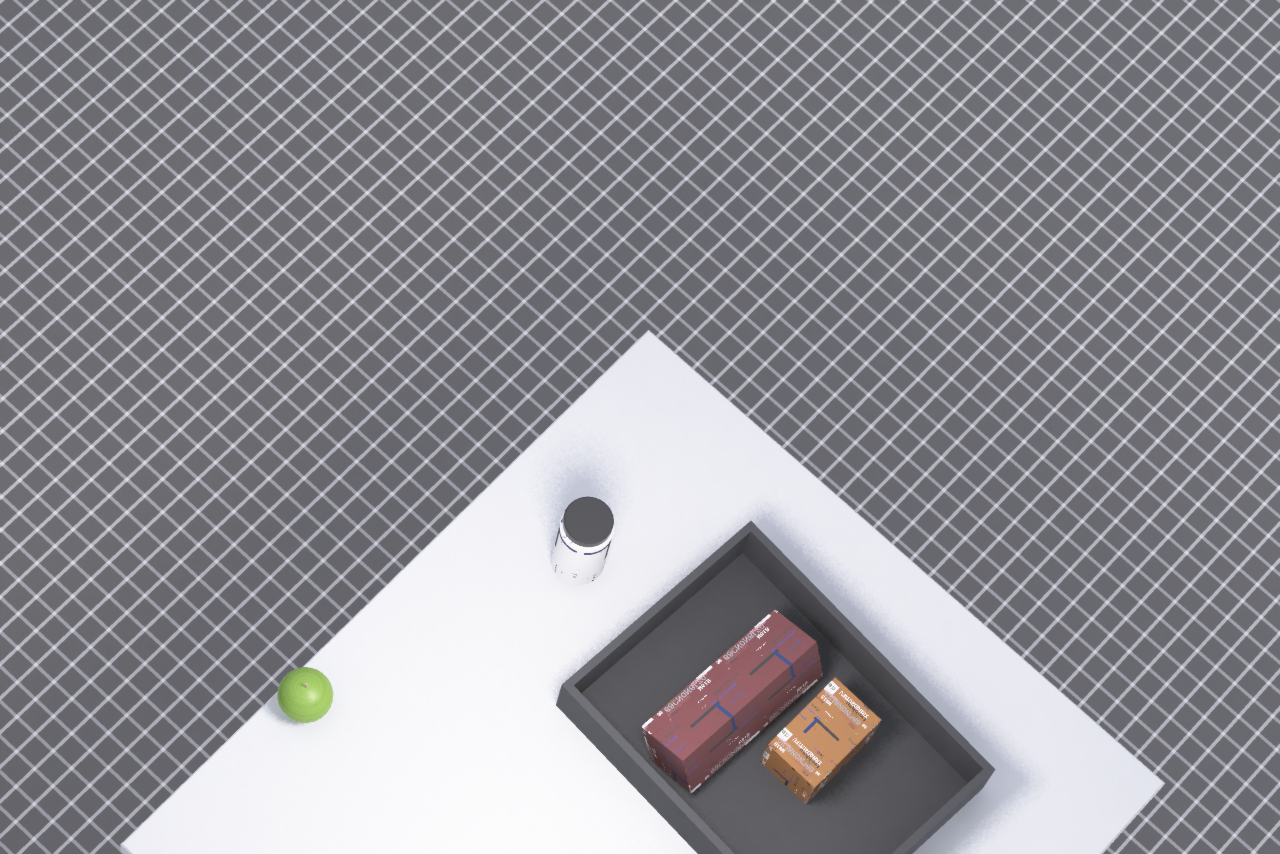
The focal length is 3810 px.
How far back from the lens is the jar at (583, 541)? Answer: The distance between the lens and the jar at (583, 541) is 14.1 ft.
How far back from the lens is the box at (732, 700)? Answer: The distance between the lens and the box at (732, 700) is 14.1 ft.
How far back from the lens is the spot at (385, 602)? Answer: The distance between the lens and the spot at (385, 602) is 14.4 ft.
